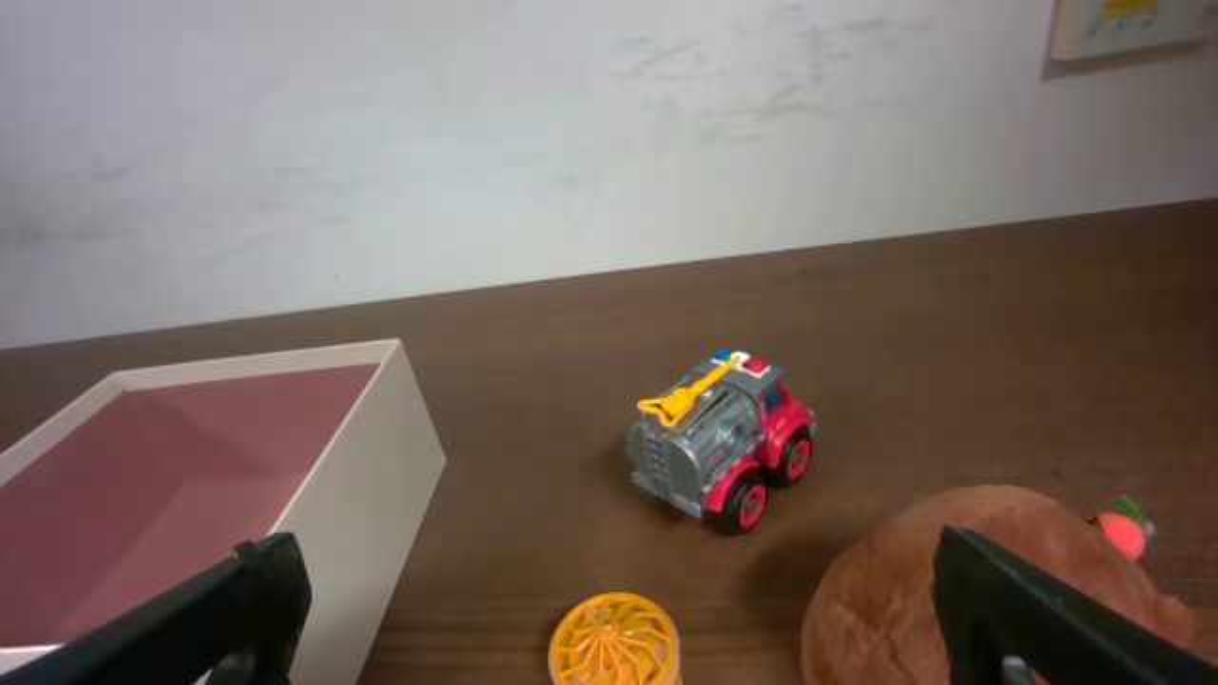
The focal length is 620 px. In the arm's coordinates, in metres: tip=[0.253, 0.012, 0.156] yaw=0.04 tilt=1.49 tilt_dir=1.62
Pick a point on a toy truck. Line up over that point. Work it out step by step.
Toy truck: pixel (720, 446)
Spot straight below the gripper: below the image
Gap right in the image ≈ 0.035 m
Gap up in the image ≈ 0.162 m
Image right, in the arm's axes = (cos(yaw), sin(yaw)) = (cos(0.04), sin(0.04)) = (0.999, 0.040)
Image up, in the arm's axes = (-sin(yaw), cos(yaw)) = (-0.040, 0.999)
Move = gap right × image right + gap up × image up = 0.035 × (0.999, 0.040) + 0.162 × (-0.040, 0.999) = (0.028, 0.163) m
New position = tip + move = (0.253, 0.012) + (0.028, 0.163) = (0.281, 0.175) m
Length of the move = √(0.028² + 0.163²) = 0.165 m
Lined up before the move (within 0.02 m)? 0.165 ≥ 0.02, so no
